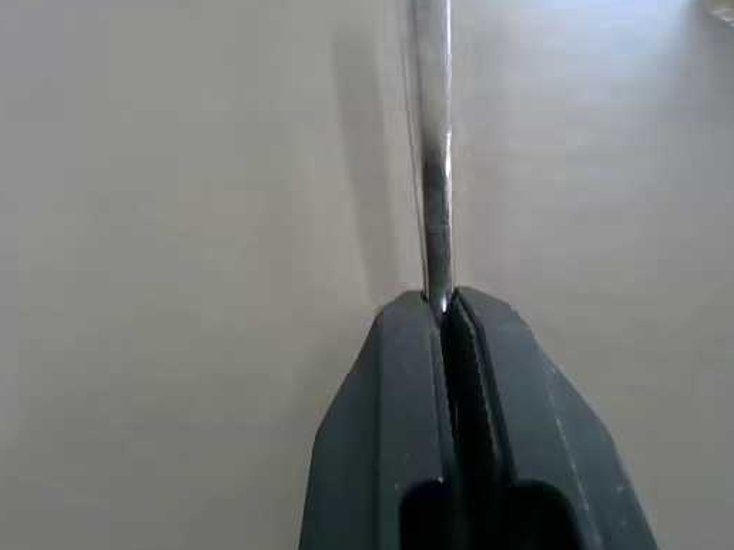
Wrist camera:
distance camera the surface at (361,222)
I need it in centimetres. Roughly 12.8 centimetres
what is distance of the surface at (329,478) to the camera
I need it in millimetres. Roughly 61 millimetres
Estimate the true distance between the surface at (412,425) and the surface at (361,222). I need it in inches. Roughly 2.8 inches
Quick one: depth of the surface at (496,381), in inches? Roughly 2.7 inches
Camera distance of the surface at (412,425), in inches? Roughly 2.5 inches
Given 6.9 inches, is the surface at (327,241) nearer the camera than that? Yes
